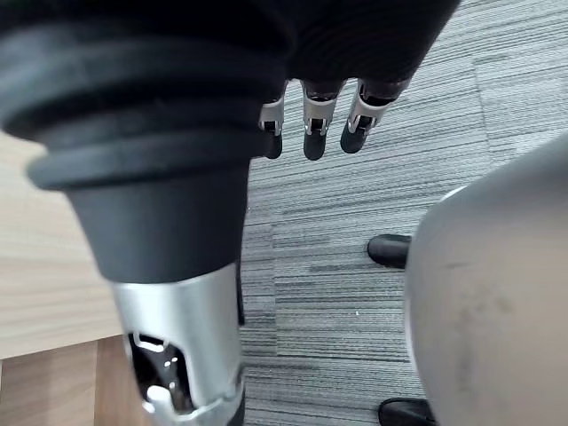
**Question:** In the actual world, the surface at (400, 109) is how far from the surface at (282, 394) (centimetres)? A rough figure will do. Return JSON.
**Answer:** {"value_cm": 71}

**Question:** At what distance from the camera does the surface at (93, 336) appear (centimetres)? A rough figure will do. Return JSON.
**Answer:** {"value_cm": 33}

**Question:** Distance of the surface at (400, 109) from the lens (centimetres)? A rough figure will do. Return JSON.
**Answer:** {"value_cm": 63}

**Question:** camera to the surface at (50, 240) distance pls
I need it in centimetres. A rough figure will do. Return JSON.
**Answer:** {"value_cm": 29}

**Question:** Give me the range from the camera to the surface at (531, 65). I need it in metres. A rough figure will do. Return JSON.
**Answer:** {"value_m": 0.56}

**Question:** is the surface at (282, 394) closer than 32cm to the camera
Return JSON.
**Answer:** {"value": false}

